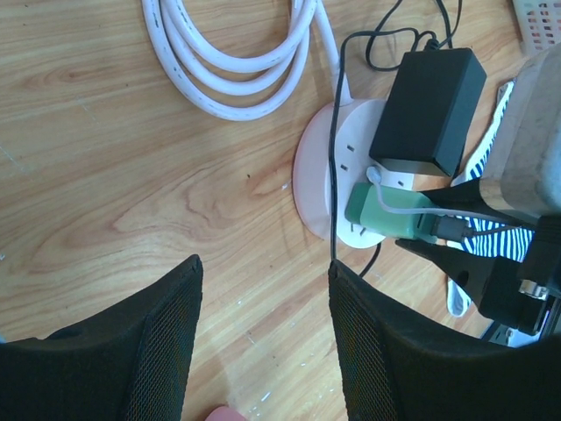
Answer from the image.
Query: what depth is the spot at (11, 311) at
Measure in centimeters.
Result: Looks like 15.3 centimeters.
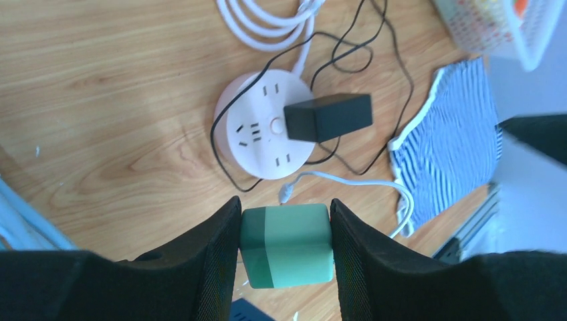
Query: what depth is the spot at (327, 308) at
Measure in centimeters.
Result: Looks like 39.8 centimeters.
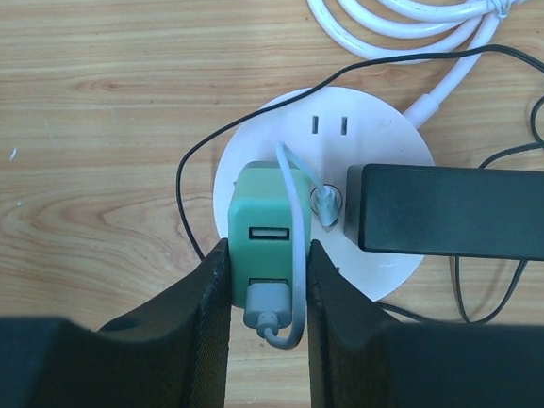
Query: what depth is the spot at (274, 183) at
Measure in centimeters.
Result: Looks like 12.5 centimeters.
